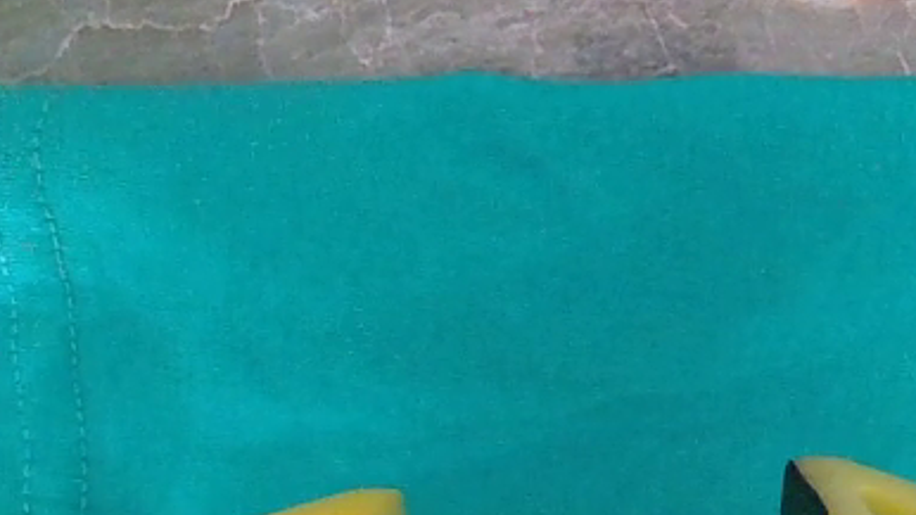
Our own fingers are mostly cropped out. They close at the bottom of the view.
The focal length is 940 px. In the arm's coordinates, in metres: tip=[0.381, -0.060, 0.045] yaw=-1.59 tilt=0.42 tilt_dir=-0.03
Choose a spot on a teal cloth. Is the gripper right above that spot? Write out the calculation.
Teal cloth: pixel (568, 314)
Where the gripper would land: (592, 438)
Offset right in the image ≈ -0.003 m
Offset up in the image ≈ 0.016 m
Image right, in the arm's axes = (cos(yaw), sin(yaw)) = (cos(-1.59), sin(-1.59)) = (-0.019, -1.000)
Image up, in the arm's axes = (-sin(yaw), cos(yaw)) = (1.000, -0.019)
Move = offset right * image right + offset up * image up = -0.003 * (-0.019, -1.000) + 0.016 * (1.000, -0.019) = (0.016, 0.003) m
Goal = tip + move = (0.381, -0.060) + (0.016, 0.003) = (0.397, -0.057) m
Length of the move = sqrt(0.016^2 + 0.003^2) = 0.016 m
Lined up (within 0.02 m)? 0.016 < 0.02, so yes
